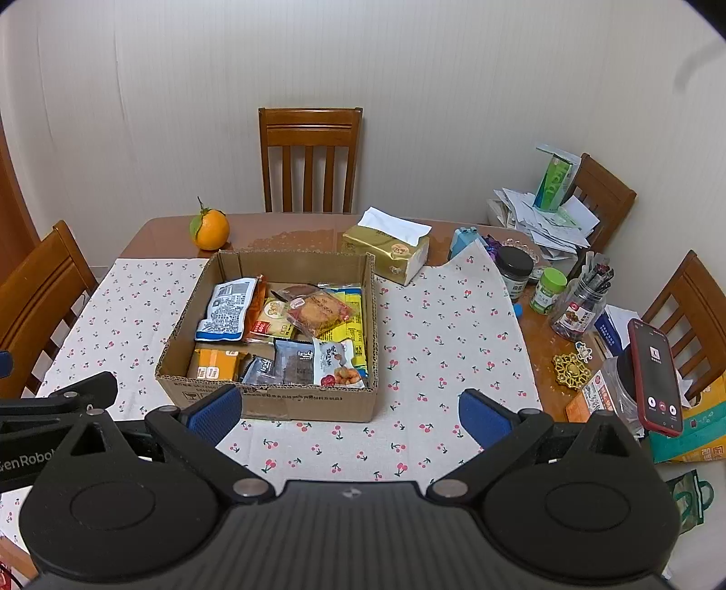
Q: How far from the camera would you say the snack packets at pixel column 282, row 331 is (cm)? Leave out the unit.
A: 44.9
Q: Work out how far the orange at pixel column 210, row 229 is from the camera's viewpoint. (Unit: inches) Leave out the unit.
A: 23.7
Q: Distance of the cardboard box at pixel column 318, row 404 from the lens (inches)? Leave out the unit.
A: 14.4
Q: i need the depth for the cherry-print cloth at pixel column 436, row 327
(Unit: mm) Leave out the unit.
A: 525
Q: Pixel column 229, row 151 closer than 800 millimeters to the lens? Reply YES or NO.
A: NO
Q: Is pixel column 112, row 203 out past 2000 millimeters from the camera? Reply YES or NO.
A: NO
